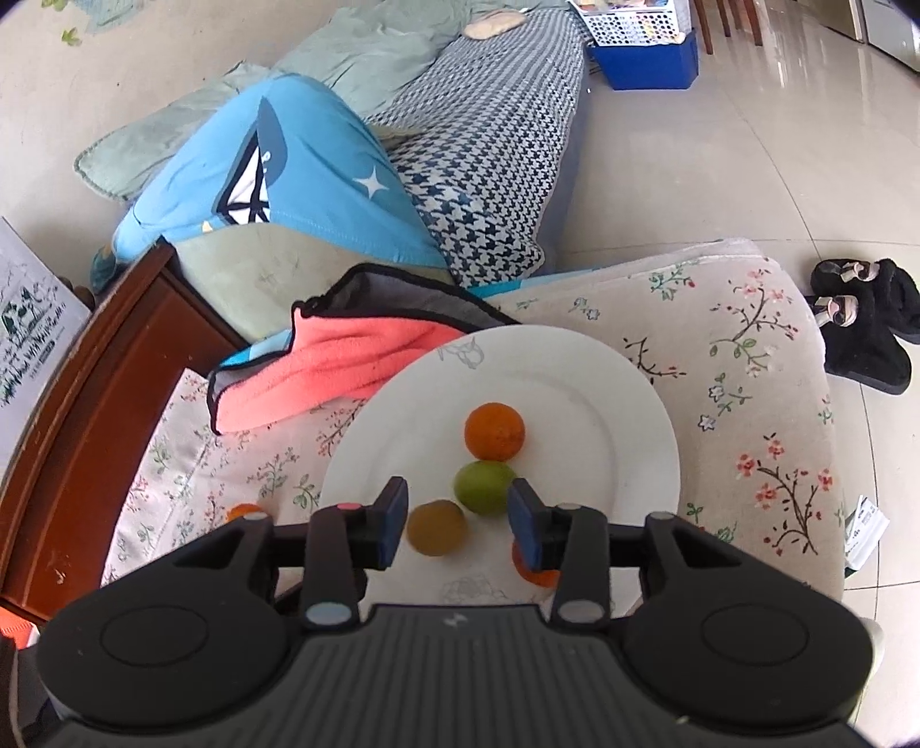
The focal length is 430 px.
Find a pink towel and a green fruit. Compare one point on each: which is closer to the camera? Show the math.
Pink towel: at (337, 357), depth ≈ 32.7 cm
Green fruit: at (480, 484), depth ≈ 20.1 cm
Compare the depths: 20.1 < 32.7
Closer to the camera: green fruit
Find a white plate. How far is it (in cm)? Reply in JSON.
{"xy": [602, 447], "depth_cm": 20.4}
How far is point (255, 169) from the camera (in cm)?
29.6
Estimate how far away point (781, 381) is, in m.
0.178
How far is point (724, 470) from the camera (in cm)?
17.2
